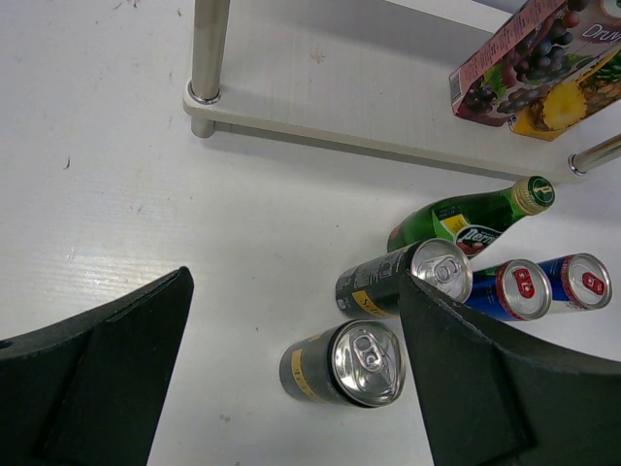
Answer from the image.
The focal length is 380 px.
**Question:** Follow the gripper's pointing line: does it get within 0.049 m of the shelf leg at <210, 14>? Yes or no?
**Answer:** no

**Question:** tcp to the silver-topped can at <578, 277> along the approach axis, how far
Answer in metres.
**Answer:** approximately 0.108 m

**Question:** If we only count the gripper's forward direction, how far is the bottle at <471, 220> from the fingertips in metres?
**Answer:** approximately 0.138 m

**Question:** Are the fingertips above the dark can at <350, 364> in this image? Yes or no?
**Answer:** yes

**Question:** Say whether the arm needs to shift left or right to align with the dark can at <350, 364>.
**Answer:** right

